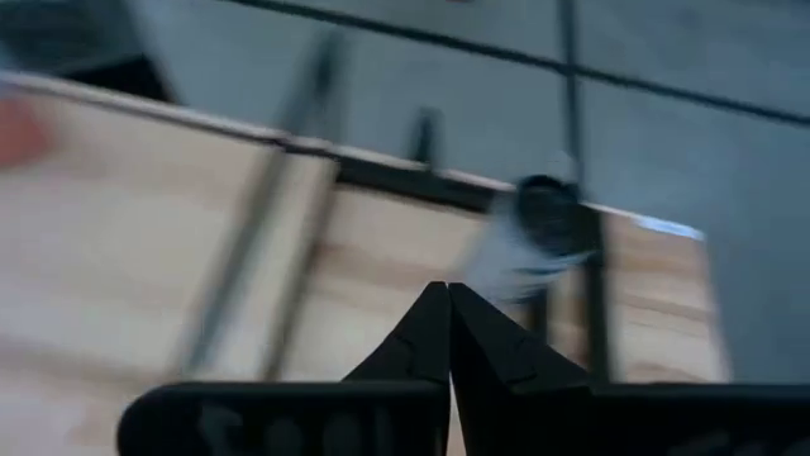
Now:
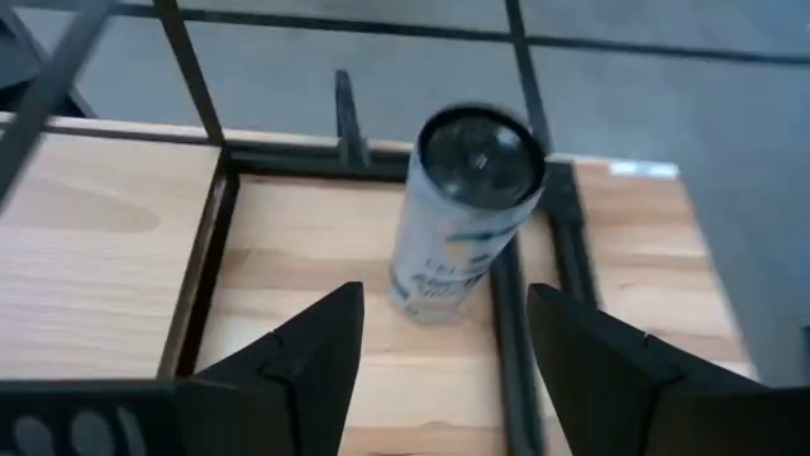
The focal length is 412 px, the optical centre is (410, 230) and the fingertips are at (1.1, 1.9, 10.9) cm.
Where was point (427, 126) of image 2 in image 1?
[523, 186]
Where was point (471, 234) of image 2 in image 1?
[533, 269]
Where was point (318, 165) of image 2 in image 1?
[400, 184]
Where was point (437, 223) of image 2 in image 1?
[509, 257]
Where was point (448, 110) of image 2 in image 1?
[535, 177]
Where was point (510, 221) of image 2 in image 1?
[563, 265]
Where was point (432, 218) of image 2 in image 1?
[505, 252]
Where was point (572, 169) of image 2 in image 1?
[601, 216]
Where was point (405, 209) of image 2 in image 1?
[474, 235]
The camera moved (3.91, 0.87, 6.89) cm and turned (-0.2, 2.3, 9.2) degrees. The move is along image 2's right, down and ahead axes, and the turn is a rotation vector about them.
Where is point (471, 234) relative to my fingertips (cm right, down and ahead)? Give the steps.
In image 1: (533, 269)
Lens distortion: small
With the camera's turn undone = (533, 269) rotated by (0.2, -2.3, -9.2) degrees = (520, 249)
Parallax in x = 520 - 471 = 49 px
Pixels from centre = 520 - 410 = 110 px
Depth = (focal length * move right - pixels from centre * move ahead) / parallax = (412 * 3.91 - 110 * 6.89) / 49 = (1610.92 - 757.9) / 49 = 853.02 / 49 = 17.4 cm
Right of the camera = (x - centre x) * depth / focal length = (471 - 410) * 17.4 / 412 = 2.6 cm
Down from the camera = (y - centre y) * depth / focal length = (234 - 230) * 17.4 / 412 = 0.2 cm
Offset = (right, down, depth) - fingertips = (2.6, 0.2, 17.4) - (1.1, 1.9, 10.9) = (1.5, -1.7, 6.5) cm
Is that point where the fingertips would close? no
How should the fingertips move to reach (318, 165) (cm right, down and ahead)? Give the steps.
In image 1: (400, 184)
Lens distortion: small
With the camera's turn undone = (400, 184) rotated by (0.2, -2.3, -9.2) degrees = (376, 186)
Parallax in x = 376 - 318 = 58 px
Pixels from centre = 376 - 410 = -34 px
Depth = (focal length * move right - pixels from centre * move ahead) / parallax = (412 * 3.91 - (-34) * 6.89) / 58 = (1610.92 - (-234.26)) / 58 = 1845.18 / 58 = 31.8 cm
Right of the camera = (x - centre x) * depth / focal length = (318 - 410) * 31.8 / 412 = -7.1 cm
Down from the camera = (y - centre y) * depth / focal length = (165 - 230) * 31.8 / 412 = -5.0 cm
Offset = (right, down, depth) - fingertips = (-7.1, -5.0, 31.8) - (1.1, 1.9, 10.9) = (-8.2, -6.9, 20.9) cm
Is that point where the fingertips would close? no
